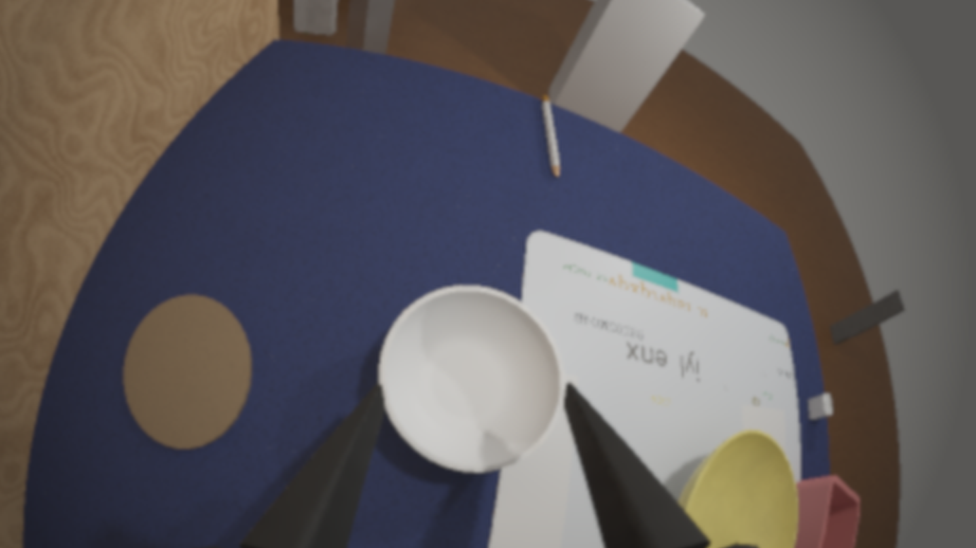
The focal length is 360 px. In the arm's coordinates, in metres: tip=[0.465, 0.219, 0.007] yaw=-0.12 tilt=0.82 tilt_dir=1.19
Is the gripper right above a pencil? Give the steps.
Pencil: at (549, 132)
Spot straight below the gripper: (452, 409)
Gap right in the picture ≈ 0.101 m
Gap up in the picture ≈ 0.286 m
Picture right, in the arm's axes = (cos(yaw), sin(yaw)) = (cos(-0.12), sin(-0.12)) = (0.993, -0.120)
Picture up, in the arm's axes = (-sin(yaw), cos(yaw)) = (0.120, 0.993)
Move = gap right × picture right + gap up × picture up = 0.101 × (0.993, -0.120) + 0.286 × (0.120, 0.993) = (0.135, 0.272) m
New position = tip + move = (0.465, 0.219) + (0.135, 0.272) = (0.600, 0.491) m
Length of the move = √(0.135² + 0.272²) = 0.304 m
Lined up (within 0.02 m)? 0.304 ≥ 0.02, so no
